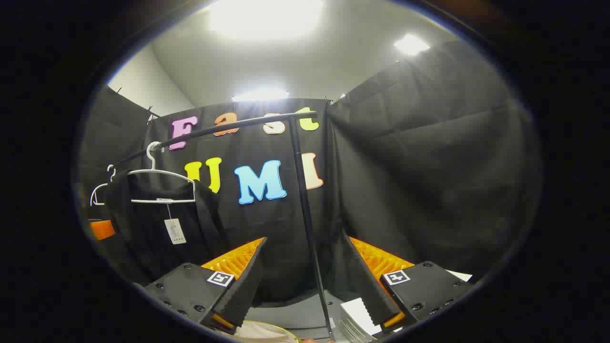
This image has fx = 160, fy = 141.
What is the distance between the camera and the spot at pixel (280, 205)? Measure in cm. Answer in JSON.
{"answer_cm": 103.4}
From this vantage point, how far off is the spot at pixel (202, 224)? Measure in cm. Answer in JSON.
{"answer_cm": 33.7}
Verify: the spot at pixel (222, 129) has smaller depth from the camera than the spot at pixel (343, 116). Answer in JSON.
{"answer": true}
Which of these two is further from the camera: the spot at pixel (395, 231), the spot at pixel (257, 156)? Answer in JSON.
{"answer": "spot at pixel (257, 156)"}
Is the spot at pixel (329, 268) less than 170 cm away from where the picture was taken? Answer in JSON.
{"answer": true}
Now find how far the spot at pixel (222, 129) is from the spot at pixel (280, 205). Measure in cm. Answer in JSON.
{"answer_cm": 80.8}
